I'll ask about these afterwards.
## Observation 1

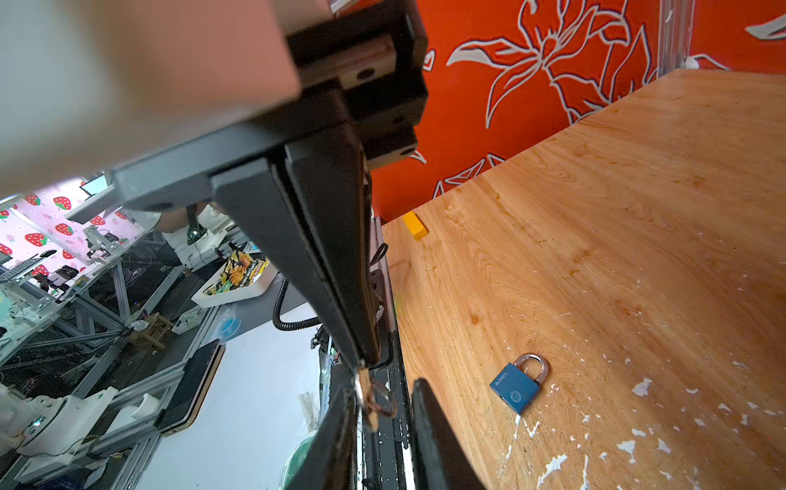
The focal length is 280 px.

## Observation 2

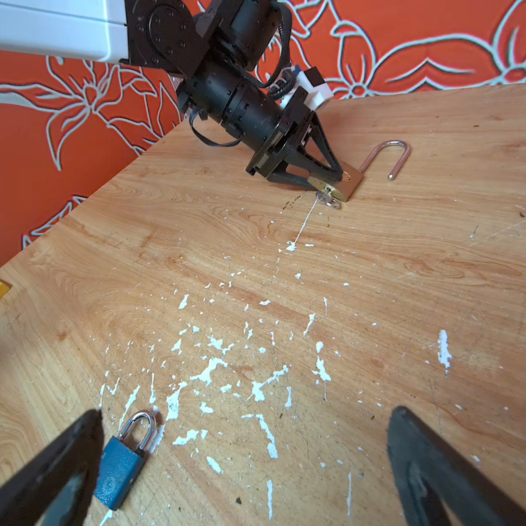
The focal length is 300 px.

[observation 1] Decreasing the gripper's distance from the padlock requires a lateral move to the right.
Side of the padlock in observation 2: left.
